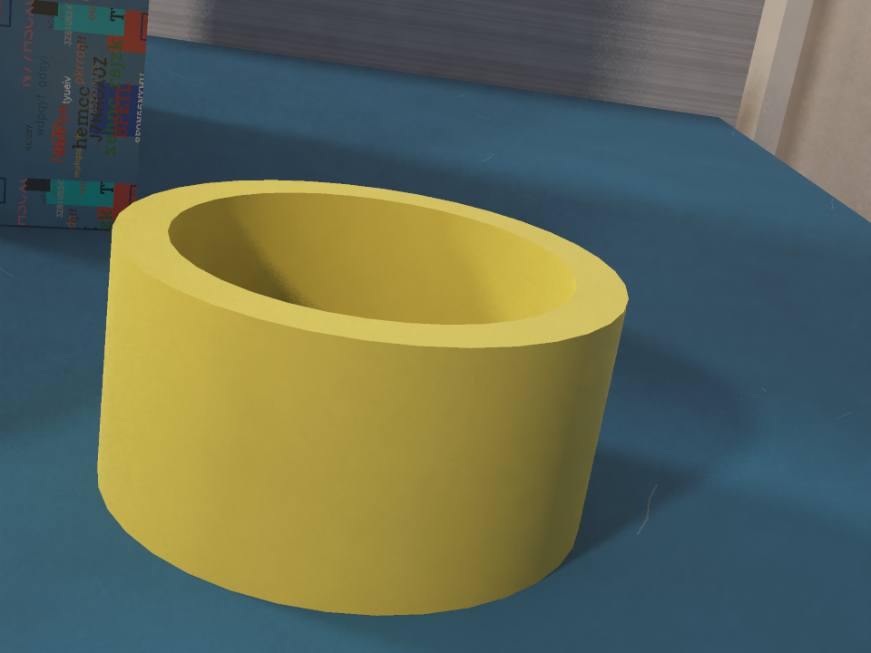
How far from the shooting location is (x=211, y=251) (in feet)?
0.81

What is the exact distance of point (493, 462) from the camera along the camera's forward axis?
19.7 centimetres

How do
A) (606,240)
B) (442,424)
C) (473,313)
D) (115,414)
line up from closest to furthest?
(442,424), (115,414), (473,313), (606,240)

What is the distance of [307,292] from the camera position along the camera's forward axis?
0.27 metres

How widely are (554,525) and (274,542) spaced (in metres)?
0.05

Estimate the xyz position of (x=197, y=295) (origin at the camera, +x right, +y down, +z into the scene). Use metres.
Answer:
(-0.037, -0.005, 0.190)

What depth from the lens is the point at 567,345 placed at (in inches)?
7.80

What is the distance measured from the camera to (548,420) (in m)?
0.20

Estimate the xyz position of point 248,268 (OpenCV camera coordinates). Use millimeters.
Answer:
(-40, -12, 258)

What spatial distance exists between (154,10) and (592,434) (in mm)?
596

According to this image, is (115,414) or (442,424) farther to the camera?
(115,414)

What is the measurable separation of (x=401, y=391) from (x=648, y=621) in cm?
6.4

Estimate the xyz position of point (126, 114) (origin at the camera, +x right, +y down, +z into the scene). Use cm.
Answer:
(-9.1, -6.2, 35.9)

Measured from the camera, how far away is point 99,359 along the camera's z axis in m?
0.28

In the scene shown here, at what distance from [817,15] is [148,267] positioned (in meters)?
3.81

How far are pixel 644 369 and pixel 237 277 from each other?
0.12 metres

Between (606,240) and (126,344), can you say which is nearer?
(126,344)

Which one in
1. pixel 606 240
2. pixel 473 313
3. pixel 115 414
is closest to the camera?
pixel 115 414

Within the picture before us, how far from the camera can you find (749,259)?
1.493 ft

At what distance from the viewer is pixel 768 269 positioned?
445mm

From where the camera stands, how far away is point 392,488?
192 mm

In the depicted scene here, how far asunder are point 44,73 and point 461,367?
0.694 feet
